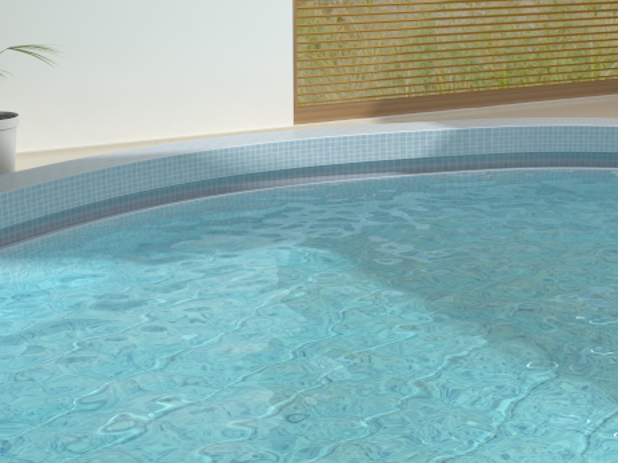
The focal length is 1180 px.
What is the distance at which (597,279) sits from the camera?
6.21 meters

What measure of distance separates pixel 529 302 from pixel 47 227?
119 inches

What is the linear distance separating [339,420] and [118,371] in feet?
3.45

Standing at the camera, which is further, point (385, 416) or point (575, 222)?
point (575, 222)

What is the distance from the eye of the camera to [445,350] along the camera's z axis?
206 inches

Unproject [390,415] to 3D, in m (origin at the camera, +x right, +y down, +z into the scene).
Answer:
(0.31, 0.70, 4.56)

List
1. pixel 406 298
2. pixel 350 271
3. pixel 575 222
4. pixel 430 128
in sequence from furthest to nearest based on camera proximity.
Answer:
pixel 430 128 > pixel 575 222 > pixel 350 271 > pixel 406 298

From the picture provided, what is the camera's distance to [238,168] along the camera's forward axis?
26.6ft

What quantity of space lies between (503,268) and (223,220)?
6.29ft

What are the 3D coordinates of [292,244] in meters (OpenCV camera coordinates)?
(-0.09, 0.08, 6.90)

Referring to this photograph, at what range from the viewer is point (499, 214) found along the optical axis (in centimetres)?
757

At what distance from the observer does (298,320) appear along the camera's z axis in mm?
5613

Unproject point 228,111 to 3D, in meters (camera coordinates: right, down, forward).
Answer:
(-0.60, -0.90, 8.84)

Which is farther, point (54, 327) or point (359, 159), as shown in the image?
point (359, 159)

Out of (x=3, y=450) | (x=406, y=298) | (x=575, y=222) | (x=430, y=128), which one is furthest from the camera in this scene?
(x=430, y=128)

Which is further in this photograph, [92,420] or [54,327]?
[54,327]

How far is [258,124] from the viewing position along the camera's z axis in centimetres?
899

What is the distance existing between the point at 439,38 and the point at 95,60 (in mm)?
8782

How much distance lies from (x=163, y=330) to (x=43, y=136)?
3152mm

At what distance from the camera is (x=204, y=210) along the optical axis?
25.3 ft

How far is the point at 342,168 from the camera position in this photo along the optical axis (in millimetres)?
8601

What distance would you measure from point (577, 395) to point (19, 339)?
247 centimetres

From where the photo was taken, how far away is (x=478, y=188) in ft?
27.2
